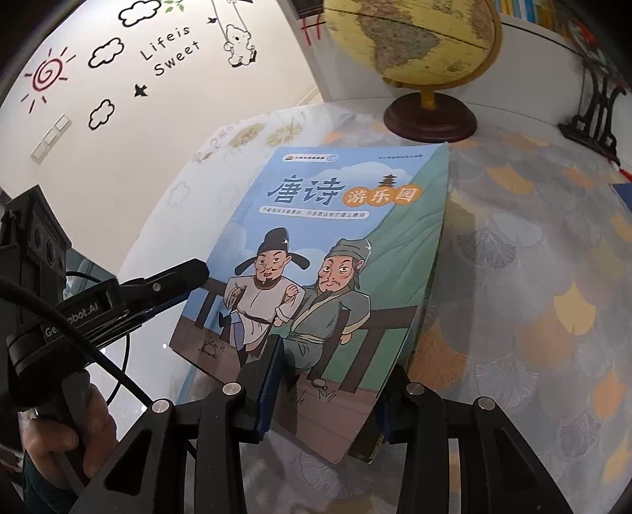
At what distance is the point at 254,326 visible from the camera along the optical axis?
0.14m

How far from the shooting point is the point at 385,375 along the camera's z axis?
0.09m

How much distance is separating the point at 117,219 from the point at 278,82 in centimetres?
173.8

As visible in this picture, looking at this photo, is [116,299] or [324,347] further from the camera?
[324,347]

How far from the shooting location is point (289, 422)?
10.0 centimetres

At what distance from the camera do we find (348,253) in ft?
0.46

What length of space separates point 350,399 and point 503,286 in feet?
0.49

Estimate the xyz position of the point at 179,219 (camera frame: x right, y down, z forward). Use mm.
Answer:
(-239, -105, 361)

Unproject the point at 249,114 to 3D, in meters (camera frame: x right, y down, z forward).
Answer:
(-0.527, -1.246, 1.477)

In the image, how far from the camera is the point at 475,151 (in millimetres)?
217

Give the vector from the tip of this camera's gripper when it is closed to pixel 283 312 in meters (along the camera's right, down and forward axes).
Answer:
(-0.022, -0.018, 0.010)

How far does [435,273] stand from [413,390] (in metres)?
0.12

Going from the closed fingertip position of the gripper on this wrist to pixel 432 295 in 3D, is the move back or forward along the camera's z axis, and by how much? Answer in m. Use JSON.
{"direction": "forward", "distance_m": 0.037}

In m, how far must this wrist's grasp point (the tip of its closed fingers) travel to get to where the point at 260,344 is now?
0.04

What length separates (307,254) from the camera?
6.03 inches

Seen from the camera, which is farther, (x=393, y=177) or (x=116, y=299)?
(x=393, y=177)

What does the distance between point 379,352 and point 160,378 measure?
0.26 m

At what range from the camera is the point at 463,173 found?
0.21 m

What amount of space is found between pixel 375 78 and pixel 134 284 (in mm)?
457

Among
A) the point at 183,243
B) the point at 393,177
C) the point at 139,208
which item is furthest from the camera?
the point at 139,208

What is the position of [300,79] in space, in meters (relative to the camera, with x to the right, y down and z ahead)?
(-0.183, -2.025, 1.844)

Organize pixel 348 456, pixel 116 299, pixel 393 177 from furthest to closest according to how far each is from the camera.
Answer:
pixel 393 177
pixel 348 456
pixel 116 299

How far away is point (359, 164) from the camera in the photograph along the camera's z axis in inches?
7.09

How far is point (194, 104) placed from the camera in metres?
1.06

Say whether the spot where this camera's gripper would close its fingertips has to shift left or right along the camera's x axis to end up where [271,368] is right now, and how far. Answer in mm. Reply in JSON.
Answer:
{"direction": "left", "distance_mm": 20}

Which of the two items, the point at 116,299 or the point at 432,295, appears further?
the point at 432,295

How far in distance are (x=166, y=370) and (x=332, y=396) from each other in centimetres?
22.5
